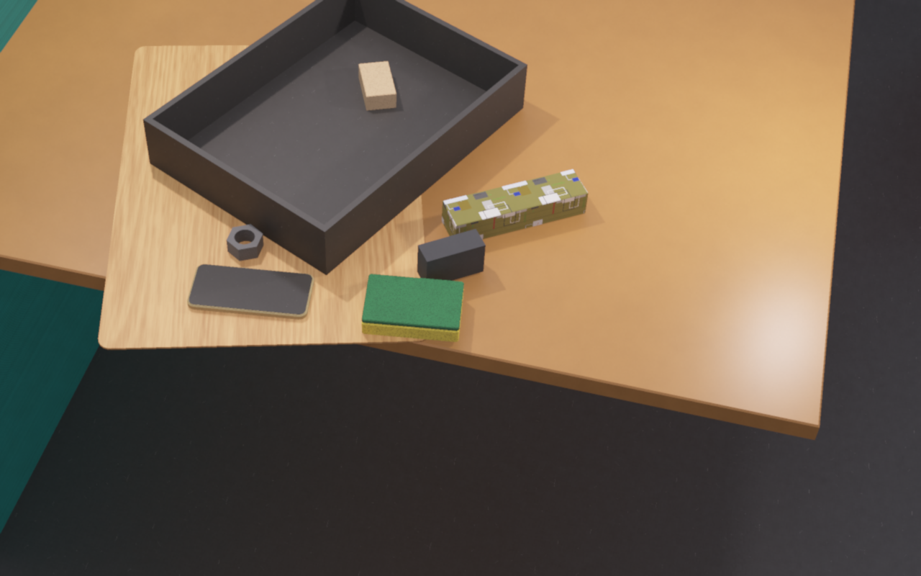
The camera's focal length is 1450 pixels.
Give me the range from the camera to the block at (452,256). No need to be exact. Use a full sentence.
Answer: From the lens, the block at (452,256) is about 1.7 m away.
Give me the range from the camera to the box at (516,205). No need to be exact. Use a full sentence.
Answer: From the lens, the box at (516,205) is about 1.8 m away.
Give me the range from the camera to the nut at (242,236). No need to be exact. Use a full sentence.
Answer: From the lens, the nut at (242,236) is about 1.8 m away.
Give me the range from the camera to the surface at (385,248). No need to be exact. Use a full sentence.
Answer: From the lens, the surface at (385,248) is about 1.8 m away.
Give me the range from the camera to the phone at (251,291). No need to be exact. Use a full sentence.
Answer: From the lens, the phone at (251,291) is about 1.7 m away.
